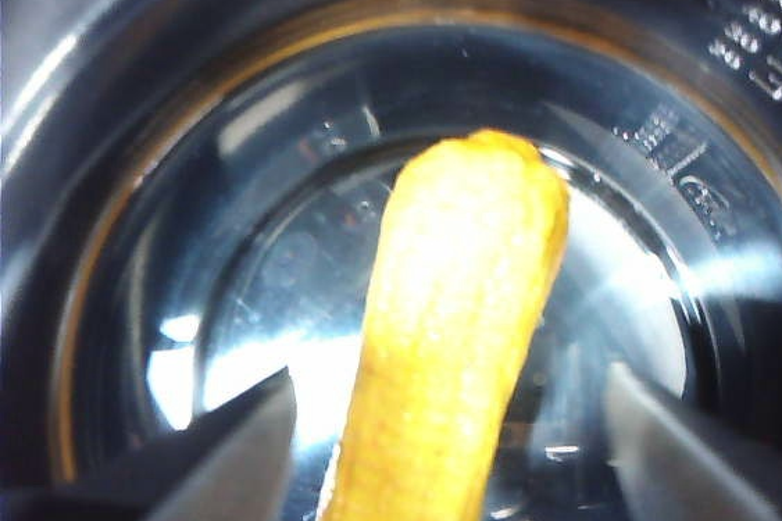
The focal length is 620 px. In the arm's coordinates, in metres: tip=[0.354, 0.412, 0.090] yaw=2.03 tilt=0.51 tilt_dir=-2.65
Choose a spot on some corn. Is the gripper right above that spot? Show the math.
Corn: at (460, 384)
Going straight down, the gripper lands at: (454, 376)
Gap right in the image ≈ 0.002 m
Gap up in the image ≈ -0.001 m
Image right, in the arm's axes = (cos(yaw), sin(yaw)) = (cos(2.03), sin(2.03)) = (-0.443, 0.896)
Image up, in the arm's axes = (-sin(yaw), cos(yaw)) = (-0.896, -0.443)
Move = gap right × image right + gap up × image up = 0.002 × (-0.443, 0.896) + (-0.001) × (-0.896, -0.443) = (0.000, 0.002) m
New position = tip + move = (0.354, 0.412) + (0.000, 0.002) = (0.354, 0.414) m
Length of the move = √(0.000² + 0.002²) = 0.002 m
Lined up (within 0.02 m)? 0.002 < 0.02, so yes
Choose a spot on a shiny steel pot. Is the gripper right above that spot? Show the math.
Shiny steel pot: at (138, 91)
Going straight down, the gripper lands at: (454, 376)
Gap right in the image ≈ -0.064 m
Gap up in the image ≈ 0.057 m
Image right, in the arm's axes = (cos(yaw), sin(yaw)) = (cos(2.03), sin(2.03)) = (-0.443, 0.896)
Image up, in the arm's axes = (-sin(yaw), cos(yaw)) = (-0.896, -0.443)
Move = gap right × image right + gap up × image up = -0.064 × (-0.443, 0.896) + 0.057 × (-0.896, -0.443) = (-0.023, -0.083) m
New position = tip + move = (0.354, 0.412) + (-0.023, -0.083) = (0.331, 0.329) m
Length of the move = √((-0.023)² + (-0.083)²) = 0.086 m
Lined up (within 0.02 m)? 0.086 ≥ 0.02, so no
